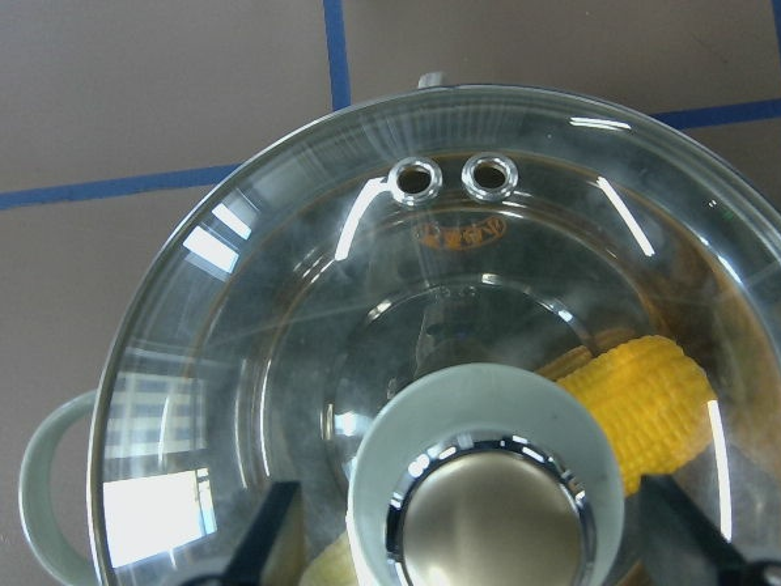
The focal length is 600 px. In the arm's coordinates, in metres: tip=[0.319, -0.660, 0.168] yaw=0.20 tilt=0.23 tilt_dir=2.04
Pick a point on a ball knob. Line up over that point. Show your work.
Ball knob: at (492, 526)
Where the gripper would land: (467, 495)
Offset right in the image: about 0.005 m
Offset up in the image: about 0.002 m
Image right, in the arm's axes = (cos(yaw), sin(yaw)) = (cos(0.20), sin(0.20)) = (0.980, 0.199)
Image up, in the arm's axes = (-sin(yaw), cos(yaw)) = (-0.199, 0.980)
Move = offset right * image right + offset up * image up = 0.005 * (0.980, 0.199) + 0.002 * (-0.199, 0.980) = (0.005, 0.003) m
Target = tip + move = (0.319, -0.660) + (0.005, 0.003) = (0.324, -0.657) m
Length of the move = sqrt(0.005^2 + 0.003^2) = 0.006 m
Lined up before moving (within 0.02 m)? 0.006 < 0.02, so yes
